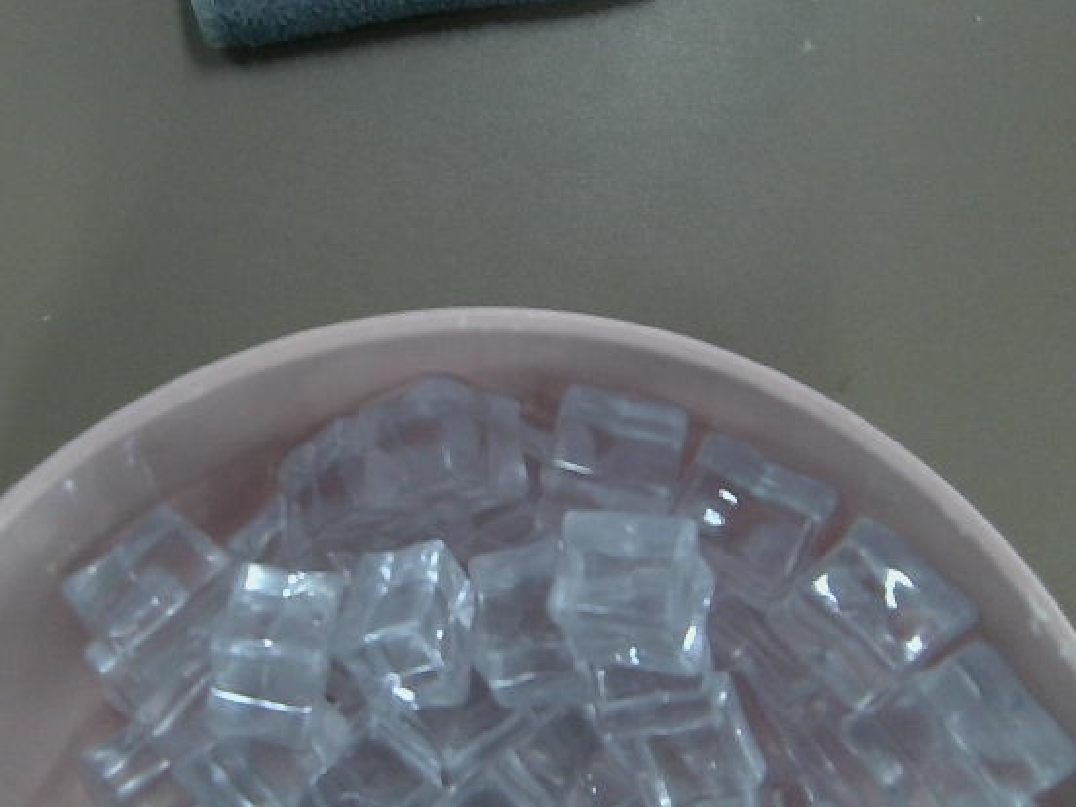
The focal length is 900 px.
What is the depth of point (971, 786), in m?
0.143
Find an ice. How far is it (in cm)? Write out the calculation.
Location: (632, 587)
Endpoints: (554, 583), (707, 599)
Size in pixels = sqrt((707 - 554)^2 + (599 - 583)^2) = 154 px
Real size: about 2.7 cm
Distance = focal length * real size / size in pixels = 900 * 2.7 / 154 = 15.8 cm
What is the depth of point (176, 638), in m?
0.167
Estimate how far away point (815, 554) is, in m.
0.154
